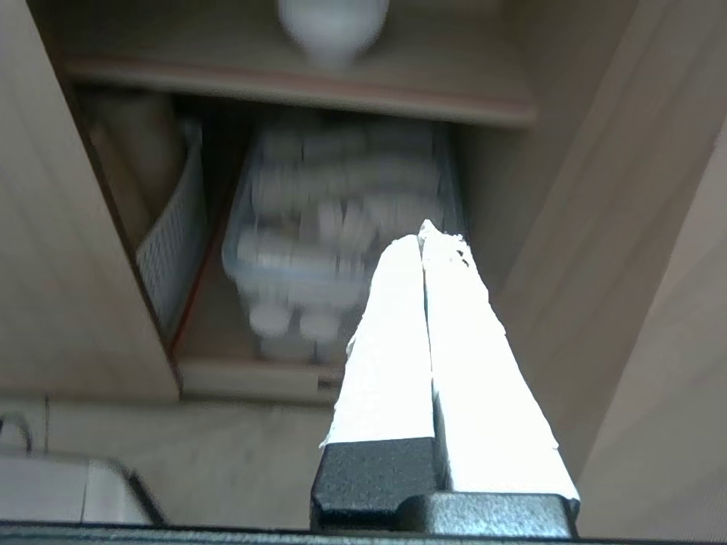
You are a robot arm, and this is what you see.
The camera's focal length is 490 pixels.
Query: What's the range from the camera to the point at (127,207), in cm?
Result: About 62.2cm.
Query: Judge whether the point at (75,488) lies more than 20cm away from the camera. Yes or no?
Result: yes
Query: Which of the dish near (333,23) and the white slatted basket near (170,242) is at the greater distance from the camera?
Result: It's the white slatted basket.
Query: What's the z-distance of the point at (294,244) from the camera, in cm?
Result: Looks like 60.3cm.
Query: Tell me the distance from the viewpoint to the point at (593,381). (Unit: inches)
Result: That's 14.3in.
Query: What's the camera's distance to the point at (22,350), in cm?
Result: It's about 62.8cm away.
